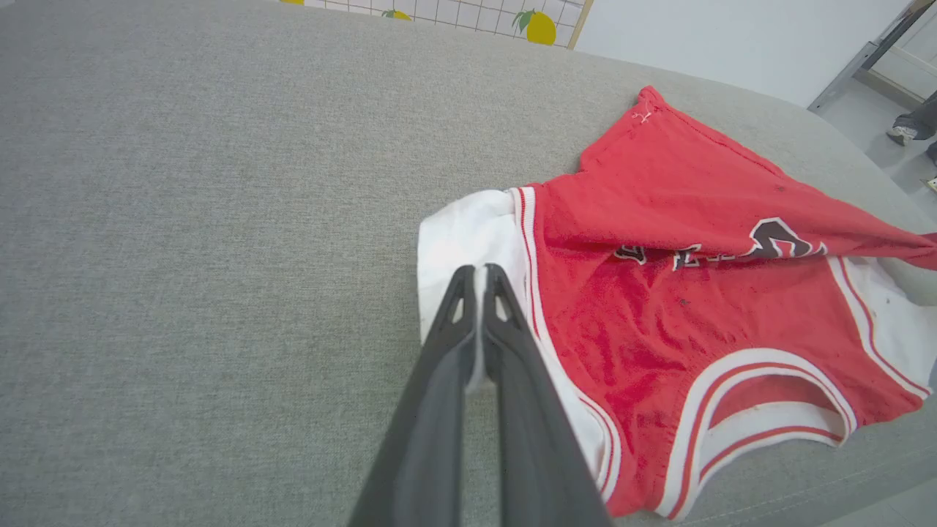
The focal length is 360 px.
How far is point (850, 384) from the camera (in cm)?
21.1
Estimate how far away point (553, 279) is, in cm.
19.8
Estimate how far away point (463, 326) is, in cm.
8.3
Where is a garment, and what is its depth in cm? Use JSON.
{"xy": [733, 339], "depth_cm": 21.3}
